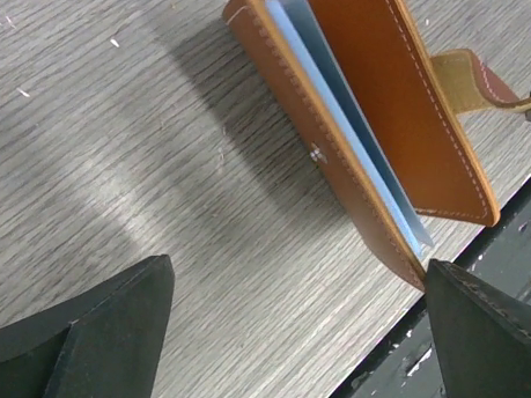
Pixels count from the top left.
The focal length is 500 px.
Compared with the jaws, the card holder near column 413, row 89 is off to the right.
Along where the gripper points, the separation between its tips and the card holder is 1.6 in.
